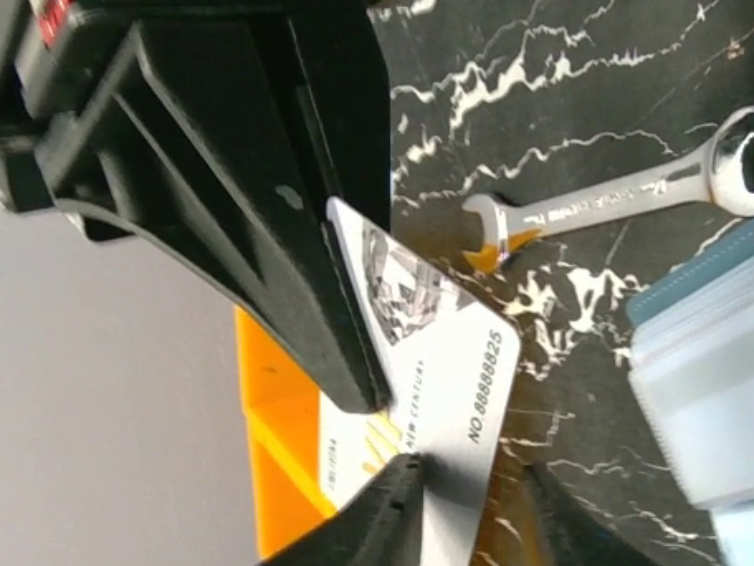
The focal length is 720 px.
<question>When the chrome open-ended wrench at 710,176 is moved to the white credit card at 447,345, does it go right or left in the photo? Format: JSON</question>
<answer>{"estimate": "left"}</answer>
<question>If the white credit card at 447,345 stays put, does the chrome open-ended wrench at 710,176 need a nudge closer to the camera or farther from the camera to meet it? Format: JSON</question>
<answer>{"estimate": "closer"}</answer>
<question>In the wrist camera image, which vertical direction is the white credit card at 447,345 from the chrome open-ended wrench at 710,176? Reply with down or up. Format: JSON</question>
<answer>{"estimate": "down"}</answer>
